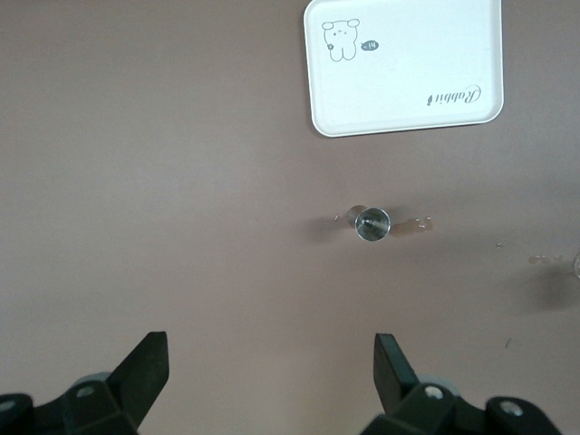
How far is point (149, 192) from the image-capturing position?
23.81 inches

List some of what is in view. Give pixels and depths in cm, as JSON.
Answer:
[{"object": "tray", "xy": [403, 100], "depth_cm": 57.3}]

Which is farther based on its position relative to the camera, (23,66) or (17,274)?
(17,274)

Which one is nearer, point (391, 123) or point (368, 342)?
point (391, 123)

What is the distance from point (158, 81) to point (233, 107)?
0.439 ft

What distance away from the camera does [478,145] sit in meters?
0.577

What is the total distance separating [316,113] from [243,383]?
49.4 centimetres

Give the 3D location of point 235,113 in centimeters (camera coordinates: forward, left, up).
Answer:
(58.6, 9.6, 18.0)

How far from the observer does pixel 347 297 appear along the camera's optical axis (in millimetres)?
613

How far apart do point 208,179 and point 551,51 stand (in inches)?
23.36

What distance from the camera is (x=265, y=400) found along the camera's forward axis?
2.095 ft

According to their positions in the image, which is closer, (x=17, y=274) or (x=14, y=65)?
(x=14, y=65)

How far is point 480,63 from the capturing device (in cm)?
56.2

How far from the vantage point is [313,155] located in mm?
589

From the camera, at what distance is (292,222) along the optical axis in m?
0.603

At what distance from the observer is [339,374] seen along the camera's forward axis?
2.063 ft

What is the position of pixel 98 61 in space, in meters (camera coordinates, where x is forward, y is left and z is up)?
(0.584, 0.326, 0.269)

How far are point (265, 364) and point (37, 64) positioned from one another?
0.649 meters
